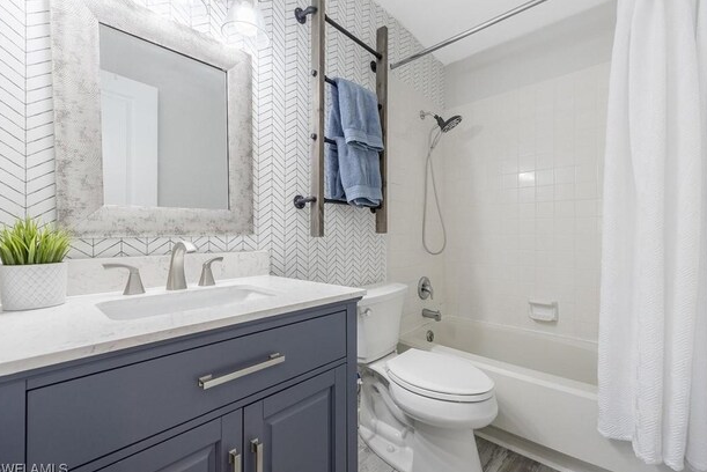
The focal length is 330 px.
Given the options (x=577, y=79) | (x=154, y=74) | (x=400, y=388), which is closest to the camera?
(x=154, y=74)

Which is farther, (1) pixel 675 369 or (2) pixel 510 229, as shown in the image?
(2) pixel 510 229

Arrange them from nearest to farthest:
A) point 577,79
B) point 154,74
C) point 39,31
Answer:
point 39,31 < point 154,74 < point 577,79

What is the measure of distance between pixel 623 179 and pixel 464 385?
3.19ft

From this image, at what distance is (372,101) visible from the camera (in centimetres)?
156

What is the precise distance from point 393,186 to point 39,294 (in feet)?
5.11

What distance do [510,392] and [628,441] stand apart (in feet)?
1.35

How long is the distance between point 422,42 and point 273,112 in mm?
1379

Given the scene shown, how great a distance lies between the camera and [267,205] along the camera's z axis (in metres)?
1.32

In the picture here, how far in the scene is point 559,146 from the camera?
1913 mm

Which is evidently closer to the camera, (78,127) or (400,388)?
(78,127)

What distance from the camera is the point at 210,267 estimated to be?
106cm

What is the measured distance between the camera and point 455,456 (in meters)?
1.28

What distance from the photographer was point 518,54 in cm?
207

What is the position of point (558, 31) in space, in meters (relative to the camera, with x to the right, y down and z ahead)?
(1.22, -1.22, 1.92)

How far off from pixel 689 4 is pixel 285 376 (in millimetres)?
1752

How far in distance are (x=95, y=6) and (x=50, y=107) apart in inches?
12.4

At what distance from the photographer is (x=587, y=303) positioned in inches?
71.6

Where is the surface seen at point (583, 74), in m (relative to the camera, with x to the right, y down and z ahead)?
(1.32, -0.92, 1.84)

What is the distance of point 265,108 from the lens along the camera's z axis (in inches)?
51.5

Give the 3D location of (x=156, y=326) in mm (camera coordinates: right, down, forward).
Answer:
(-345, 160, 578)

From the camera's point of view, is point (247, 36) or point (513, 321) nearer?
point (247, 36)

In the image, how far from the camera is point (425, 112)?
2131 mm
